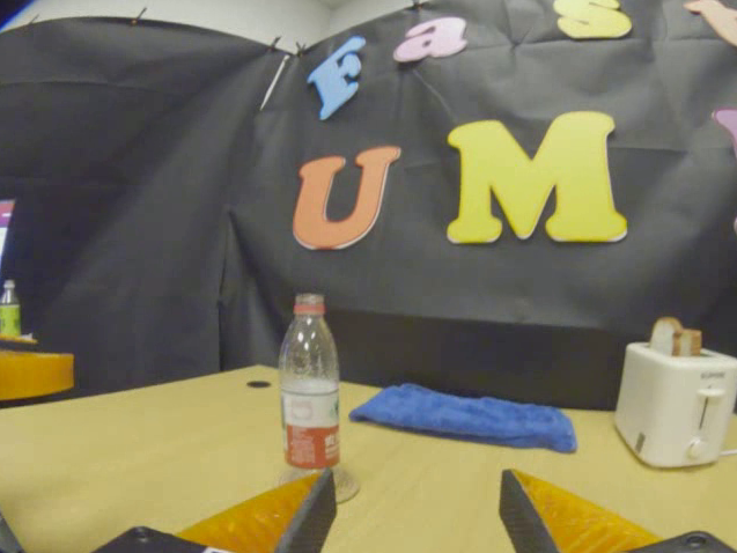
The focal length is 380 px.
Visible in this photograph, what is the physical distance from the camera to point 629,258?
527 millimetres

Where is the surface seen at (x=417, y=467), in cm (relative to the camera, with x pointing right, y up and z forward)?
(5.4, -27.0, 39.8)

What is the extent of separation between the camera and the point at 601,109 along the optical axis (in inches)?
22.83

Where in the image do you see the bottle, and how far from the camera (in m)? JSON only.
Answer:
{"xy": [311, 388], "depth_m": 0.320}

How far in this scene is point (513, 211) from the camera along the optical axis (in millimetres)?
681

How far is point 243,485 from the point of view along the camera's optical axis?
1.082 feet

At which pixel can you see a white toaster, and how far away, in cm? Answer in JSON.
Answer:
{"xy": [677, 399], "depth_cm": 29.6}

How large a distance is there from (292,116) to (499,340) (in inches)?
40.69

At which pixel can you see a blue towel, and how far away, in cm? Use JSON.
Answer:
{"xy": [470, 418], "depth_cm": 52.3}

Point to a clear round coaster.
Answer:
(344, 486)

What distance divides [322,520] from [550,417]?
536mm

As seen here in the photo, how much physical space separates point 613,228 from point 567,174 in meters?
0.154

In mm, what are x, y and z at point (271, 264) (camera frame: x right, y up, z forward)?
(-271, 42, 1000)

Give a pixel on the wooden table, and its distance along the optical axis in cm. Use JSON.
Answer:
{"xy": [144, 456], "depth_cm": 36.0}

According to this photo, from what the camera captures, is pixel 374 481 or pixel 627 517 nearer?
pixel 627 517

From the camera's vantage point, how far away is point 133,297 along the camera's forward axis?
0.879 meters

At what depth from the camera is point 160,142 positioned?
3.078ft

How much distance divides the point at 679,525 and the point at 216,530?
0.396m

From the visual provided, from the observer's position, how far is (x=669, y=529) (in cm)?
17.2

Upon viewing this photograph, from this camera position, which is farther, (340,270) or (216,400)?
(340,270)

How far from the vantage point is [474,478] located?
0.361 metres

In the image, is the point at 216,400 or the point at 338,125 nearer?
the point at 216,400
